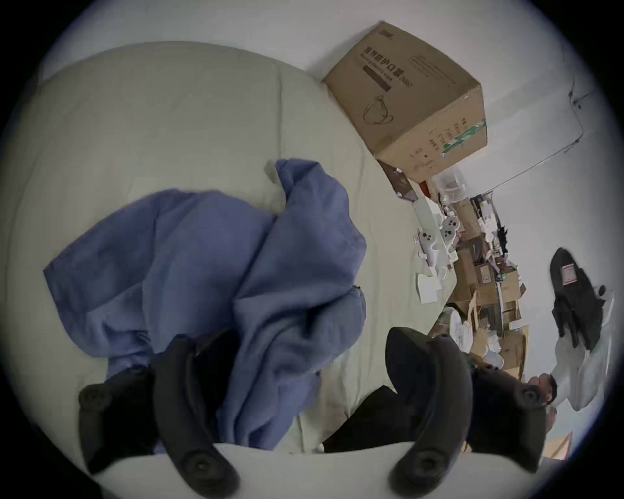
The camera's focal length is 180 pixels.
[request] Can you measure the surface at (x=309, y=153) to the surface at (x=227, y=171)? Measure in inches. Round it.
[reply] My estimate is 8 inches.
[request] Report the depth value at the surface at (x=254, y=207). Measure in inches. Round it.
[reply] About 9 inches.
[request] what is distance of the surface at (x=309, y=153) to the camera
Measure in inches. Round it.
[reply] The surface at (x=309, y=153) sits about 14 inches away.
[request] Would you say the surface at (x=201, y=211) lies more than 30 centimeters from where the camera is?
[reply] No
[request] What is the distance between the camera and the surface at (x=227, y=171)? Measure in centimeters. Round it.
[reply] About 23 centimeters.
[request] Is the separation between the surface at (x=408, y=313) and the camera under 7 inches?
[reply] No
